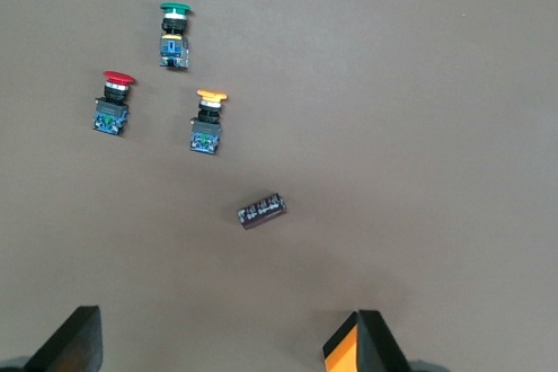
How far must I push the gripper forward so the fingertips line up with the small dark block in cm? 41.6
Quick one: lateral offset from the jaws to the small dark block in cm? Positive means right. +1.3
